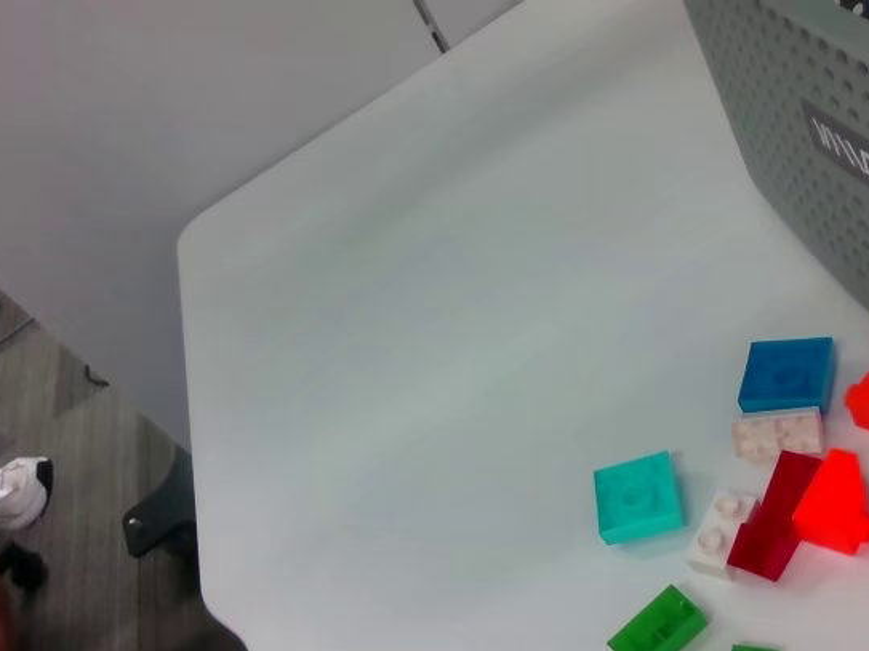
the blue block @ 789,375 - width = 3.3 centimeters.
